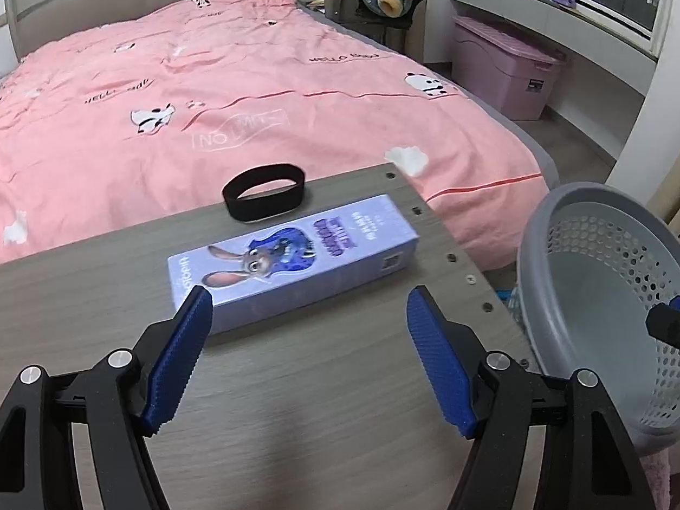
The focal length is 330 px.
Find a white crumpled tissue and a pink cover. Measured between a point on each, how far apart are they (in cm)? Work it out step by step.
White crumpled tissue: at (408, 158), depth ≈ 44.9 cm
Pink cover: at (253, 105), depth ≈ 47.3 cm
Difference across the image ≈ 23.7 cm
Depth difference = 47.3 − 44.9 = 2.4 cm
Straight-line distance = √(difference across the image² + depth difference²) = √(23.7² + 2.4²) = 23.8 cm
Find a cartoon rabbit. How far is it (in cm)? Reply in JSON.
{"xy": [294, 256], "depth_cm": 19.1}
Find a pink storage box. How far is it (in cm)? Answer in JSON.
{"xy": [503, 73], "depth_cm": 147.7}
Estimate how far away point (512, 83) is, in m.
1.46
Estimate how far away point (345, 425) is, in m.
0.15
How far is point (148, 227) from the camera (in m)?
0.25
